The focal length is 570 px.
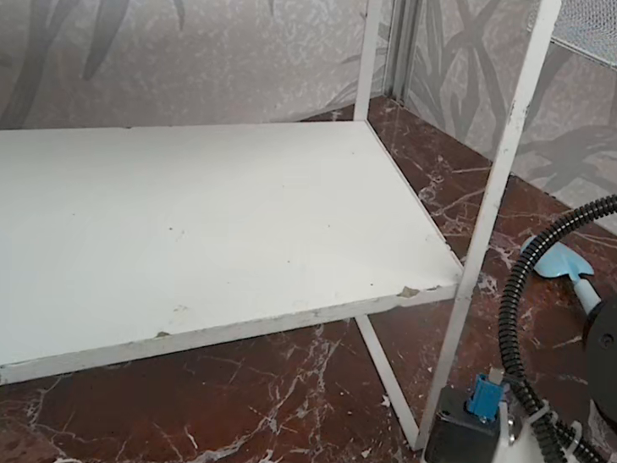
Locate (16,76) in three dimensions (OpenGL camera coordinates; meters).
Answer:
(-0.267, 0.139, -0.631)

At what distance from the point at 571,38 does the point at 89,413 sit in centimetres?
58.9

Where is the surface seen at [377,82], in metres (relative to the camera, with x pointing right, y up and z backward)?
(0.124, 0.233, -0.955)

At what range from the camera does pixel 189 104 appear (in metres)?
0.761

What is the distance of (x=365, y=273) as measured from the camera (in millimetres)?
340

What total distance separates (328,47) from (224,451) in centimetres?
59.5

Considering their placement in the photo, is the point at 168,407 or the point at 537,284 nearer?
the point at 168,407

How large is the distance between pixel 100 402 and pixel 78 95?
335 mm

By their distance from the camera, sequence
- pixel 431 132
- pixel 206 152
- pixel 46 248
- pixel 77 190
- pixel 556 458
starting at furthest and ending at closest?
pixel 431 132
pixel 206 152
pixel 77 190
pixel 46 248
pixel 556 458

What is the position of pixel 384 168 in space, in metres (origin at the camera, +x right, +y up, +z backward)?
(0.062, 0.045, -0.434)

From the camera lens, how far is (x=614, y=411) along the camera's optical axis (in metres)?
0.190

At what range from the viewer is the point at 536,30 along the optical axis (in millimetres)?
245

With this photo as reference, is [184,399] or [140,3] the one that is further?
[140,3]

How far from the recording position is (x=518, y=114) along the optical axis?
26.9cm

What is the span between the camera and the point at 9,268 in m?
0.331

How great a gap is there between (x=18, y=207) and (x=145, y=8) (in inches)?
14.54

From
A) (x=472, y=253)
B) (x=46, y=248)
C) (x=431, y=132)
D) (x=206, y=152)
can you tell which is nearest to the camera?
(x=472, y=253)

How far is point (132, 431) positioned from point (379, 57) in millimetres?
674

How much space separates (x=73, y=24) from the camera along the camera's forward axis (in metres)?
0.637

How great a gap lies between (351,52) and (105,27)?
14.46 inches

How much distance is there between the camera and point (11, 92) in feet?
2.085

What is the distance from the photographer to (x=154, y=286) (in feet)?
1.067

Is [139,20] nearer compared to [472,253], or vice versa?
[472,253]
